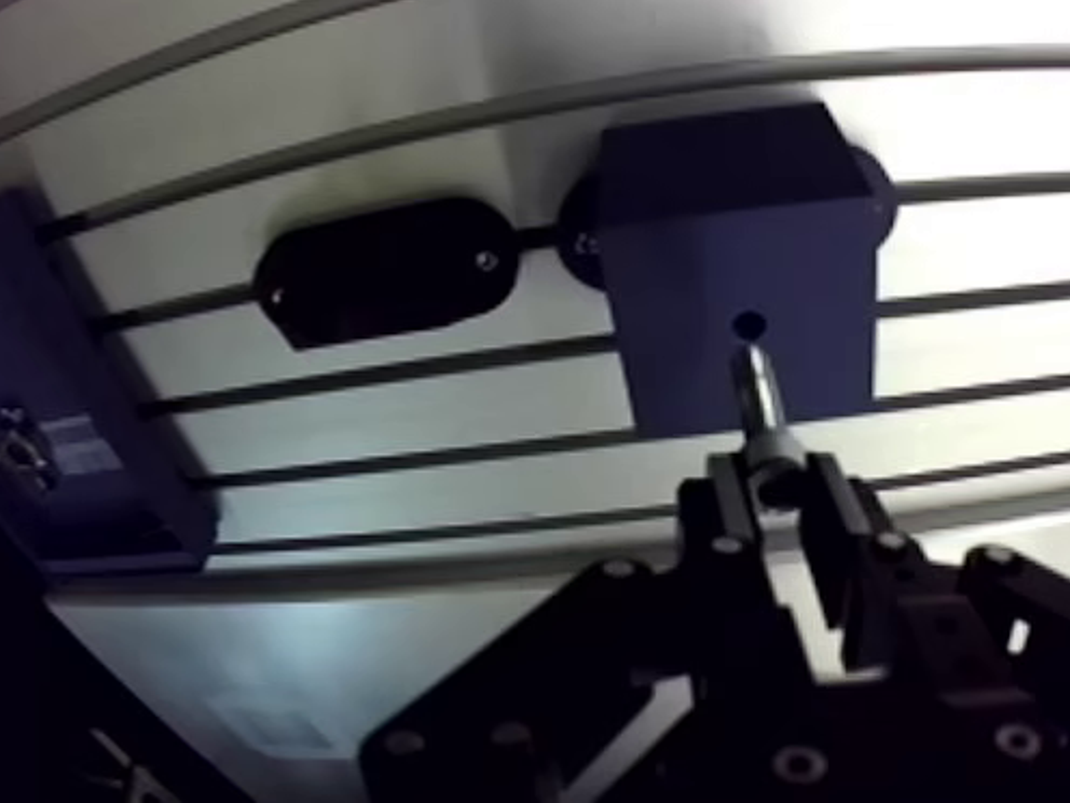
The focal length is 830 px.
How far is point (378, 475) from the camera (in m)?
0.370
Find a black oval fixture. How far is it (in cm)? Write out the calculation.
Pixel: (382, 270)
Edge pixels: (374, 209), (400, 332)
Apparent size = sqrt((400 - 374)^2 + (332 - 209)^2) = 126 px
True size ≈ 4.5 cm
Depth = focal length * true size / apparent size = 830 * 4.5 / 126 = 29.6 cm
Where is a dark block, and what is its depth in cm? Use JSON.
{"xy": [693, 219], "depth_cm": 20.8}
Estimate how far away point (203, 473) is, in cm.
37.2
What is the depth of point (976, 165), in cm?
26.6
